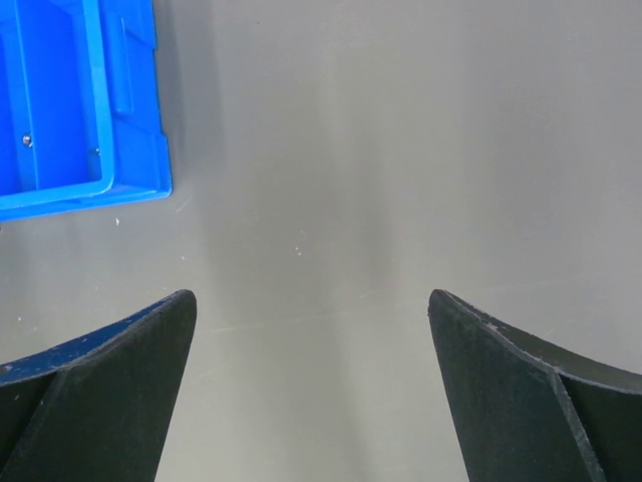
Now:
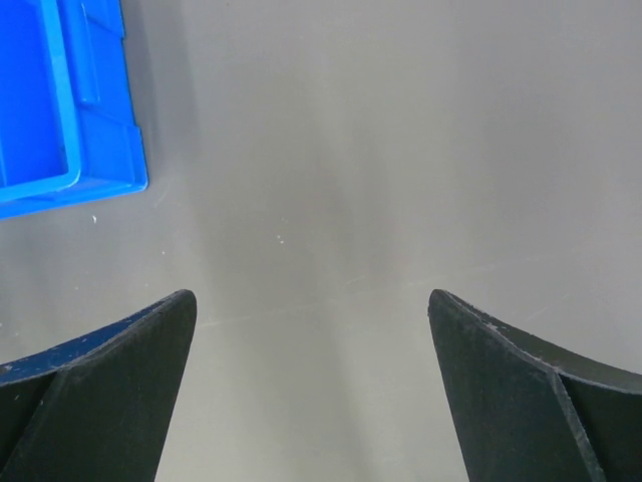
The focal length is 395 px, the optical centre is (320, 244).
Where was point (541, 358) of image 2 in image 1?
on the gripper
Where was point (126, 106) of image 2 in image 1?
[155, 115]
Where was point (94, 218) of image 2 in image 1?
[117, 220]
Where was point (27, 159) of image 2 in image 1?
[58, 161]
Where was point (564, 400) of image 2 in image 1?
on the gripper
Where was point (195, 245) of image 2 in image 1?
[214, 251]
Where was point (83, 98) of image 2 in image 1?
[118, 108]
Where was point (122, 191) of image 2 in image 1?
[147, 196]
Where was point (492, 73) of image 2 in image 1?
[509, 102]
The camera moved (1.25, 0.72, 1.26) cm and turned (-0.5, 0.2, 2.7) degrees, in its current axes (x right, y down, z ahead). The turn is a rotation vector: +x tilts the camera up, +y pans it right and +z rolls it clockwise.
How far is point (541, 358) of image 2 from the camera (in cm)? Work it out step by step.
Same point in image 1: it moves with the camera, so can't triangulate
Depth by eye ~ 8.2 cm
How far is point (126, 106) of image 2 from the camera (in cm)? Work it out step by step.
Same point in image 1: (155, 115)
Lens distortion: small
Without the rotation = (155, 115) rotated by (0.5, -0.2, -2.7) degrees = (147, 119)
Disparity in x = 147 - 126 = 21 px
Pixels from centre = 147 - 320 = -173 px
Depth = (focal length * move right - pixels from centre * move ahead) / disparity = (395 * 1.25 - (-173) * 1.26) / 21 = (493.75 - (-217.98)) / 21 = 711.73 / 21 = 33.9 cm
